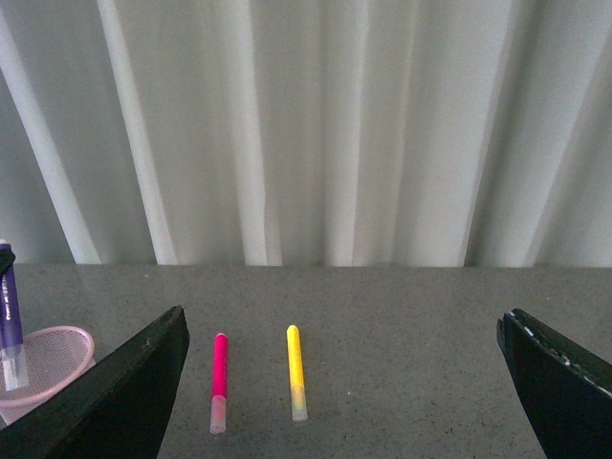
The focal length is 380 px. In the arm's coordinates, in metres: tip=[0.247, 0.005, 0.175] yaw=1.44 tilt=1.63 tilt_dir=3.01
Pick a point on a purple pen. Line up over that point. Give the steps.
Purple pen: pixel (10, 325)
Going straight down, the gripper lands: below the picture
Offset right in the picture ≈ -0.289 m
Offset up in the picture ≈ 0.193 m
Picture right, in the arm's axes = (cos(yaw), sin(yaw)) = (cos(1.44), sin(1.44)) = (0.130, 0.991)
Picture up, in the arm's axes = (-sin(yaw), cos(yaw)) = (-0.991, 0.130)
Move = offset right × picture right + offset up × picture up = -0.289 × (0.130, 0.991) + 0.193 × (-0.991, 0.130) = (-0.229, -0.261) m
Goal = tip + move = (0.247, 0.005) + (-0.229, -0.261) = (0.018, -0.256) m
Distance to move = √((-0.229)² + (-0.261)²) = 0.347 m
Lined up to begin with (within 0.02 m)? 0.347 ≥ 0.02, so no
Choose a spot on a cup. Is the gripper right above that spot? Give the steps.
Cup: pixel (43, 359)
Going straight down, the gripper lands: below the picture
Offset right in the picture ≈ -0.282 m
Offset up in the picture ≈ 0.204 m
Picture right, in the arm's axes = (cos(yaw), sin(yaw)) = (cos(1.44), sin(1.44)) = (0.130, 0.991)
Picture up, in the arm's axes = (-sin(yaw), cos(yaw)) = (-0.991, 0.130)
Move = offset right × picture right + offset up × picture up = -0.282 × (0.130, 0.991) + 0.204 × (-0.991, 0.130) = (-0.239, -0.253) m
Goal = tip + move = (0.247, 0.005) + (-0.239, -0.253) = (0.008, -0.248) m
Distance to move = √((-0.239)² + (-0.253)²) = 0.348 m
Lined up (within 0.02 m)? 0.348 ≥ 0.02, so no
